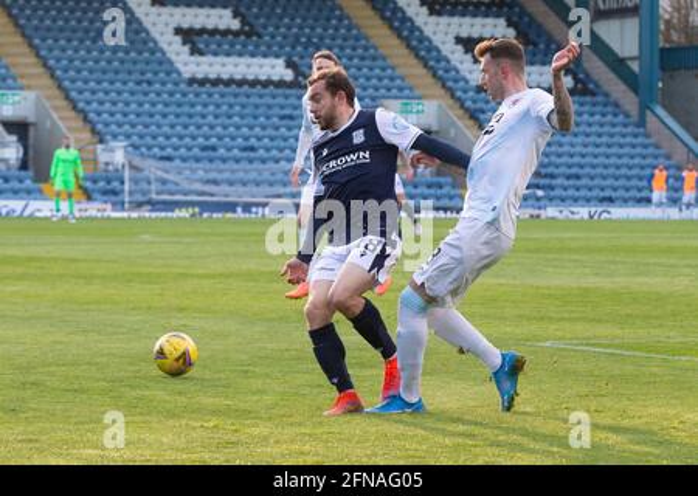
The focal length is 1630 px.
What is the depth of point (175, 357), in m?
10.797
